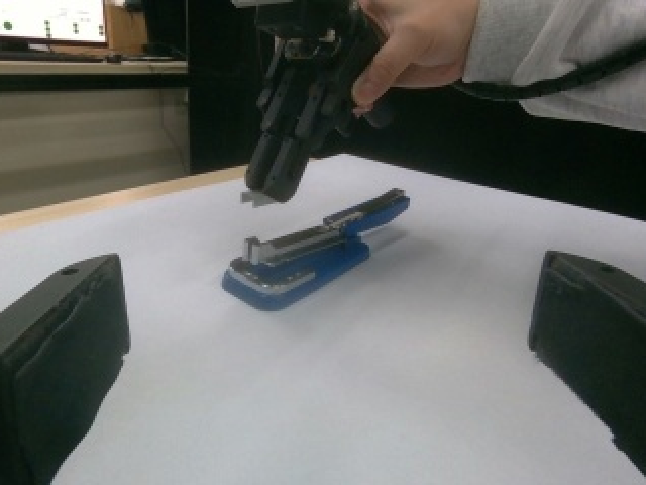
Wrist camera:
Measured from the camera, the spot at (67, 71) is 129.8 cm away.
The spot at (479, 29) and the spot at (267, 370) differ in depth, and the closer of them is the spot at (267, 370).
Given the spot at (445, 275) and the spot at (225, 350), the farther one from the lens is the spot at (445, 275).
